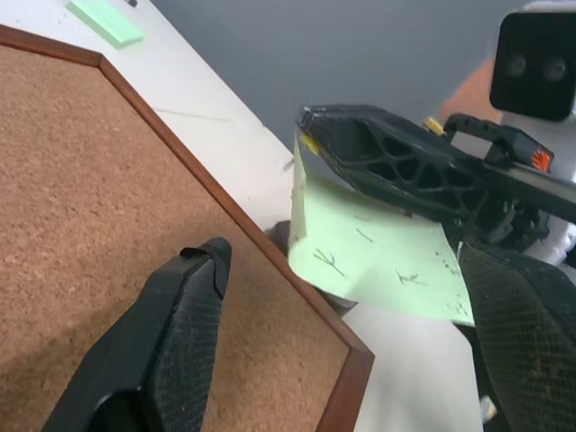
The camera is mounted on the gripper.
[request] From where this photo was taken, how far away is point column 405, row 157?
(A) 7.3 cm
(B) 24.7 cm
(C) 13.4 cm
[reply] C
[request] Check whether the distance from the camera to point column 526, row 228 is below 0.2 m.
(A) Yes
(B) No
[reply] A
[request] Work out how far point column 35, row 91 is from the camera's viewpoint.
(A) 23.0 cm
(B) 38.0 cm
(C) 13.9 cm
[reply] A
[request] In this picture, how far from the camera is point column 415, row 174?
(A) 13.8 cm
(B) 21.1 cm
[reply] A
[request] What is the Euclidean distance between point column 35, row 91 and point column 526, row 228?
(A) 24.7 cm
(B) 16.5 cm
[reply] A
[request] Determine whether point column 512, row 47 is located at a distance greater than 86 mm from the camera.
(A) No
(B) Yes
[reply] B
